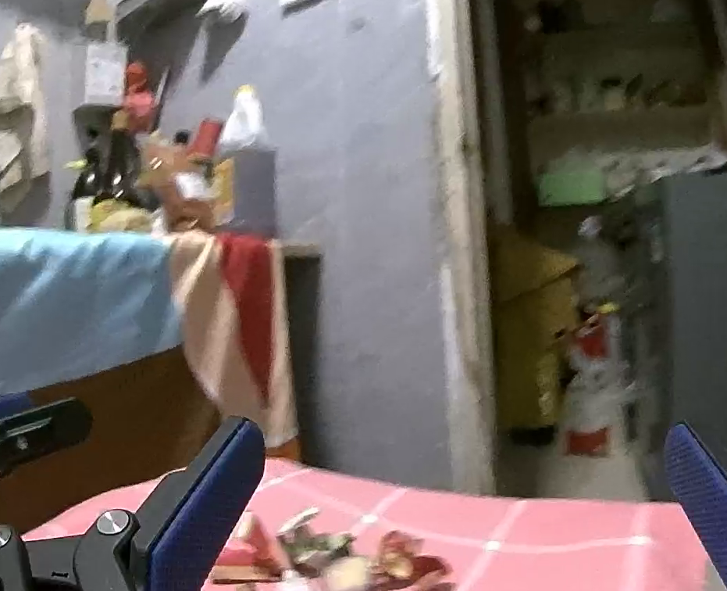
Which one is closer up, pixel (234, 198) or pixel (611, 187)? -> pixel (234, 198)
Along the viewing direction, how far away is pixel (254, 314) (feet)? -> 2.0 feet
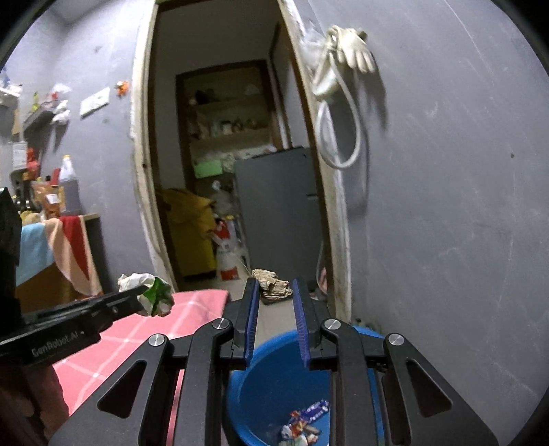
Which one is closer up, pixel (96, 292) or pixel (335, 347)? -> pixel (335, 347)
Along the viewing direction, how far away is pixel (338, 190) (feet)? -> 2.5 feet
